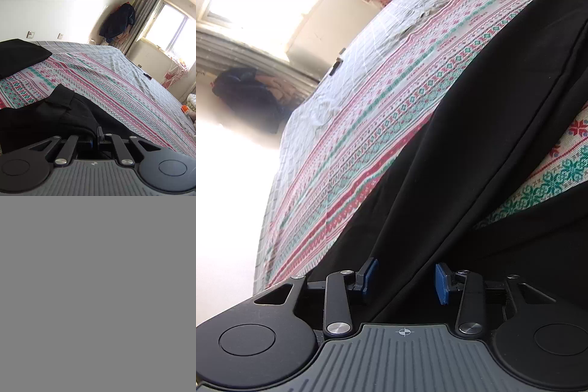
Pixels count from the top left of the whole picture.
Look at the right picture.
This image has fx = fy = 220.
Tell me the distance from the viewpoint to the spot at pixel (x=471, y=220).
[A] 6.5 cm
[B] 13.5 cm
[B]
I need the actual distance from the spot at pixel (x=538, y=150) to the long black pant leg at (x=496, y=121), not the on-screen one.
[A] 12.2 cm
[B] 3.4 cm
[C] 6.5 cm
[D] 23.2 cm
[B]
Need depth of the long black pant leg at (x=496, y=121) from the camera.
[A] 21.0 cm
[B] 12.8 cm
[B]
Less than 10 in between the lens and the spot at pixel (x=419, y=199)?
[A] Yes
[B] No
[A]
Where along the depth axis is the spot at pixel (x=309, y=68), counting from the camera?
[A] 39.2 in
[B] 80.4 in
[B]
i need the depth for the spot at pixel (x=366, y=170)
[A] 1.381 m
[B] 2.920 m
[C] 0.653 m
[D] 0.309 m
[D]
